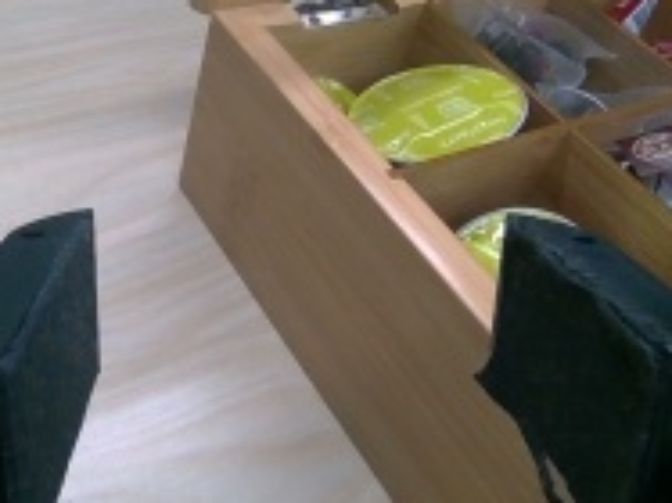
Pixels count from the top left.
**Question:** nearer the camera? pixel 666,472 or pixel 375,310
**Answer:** pixel 666,472

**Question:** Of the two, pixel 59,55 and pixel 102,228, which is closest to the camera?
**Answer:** pixel 102,228

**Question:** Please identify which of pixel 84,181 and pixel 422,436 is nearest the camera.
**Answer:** pixel 422,436

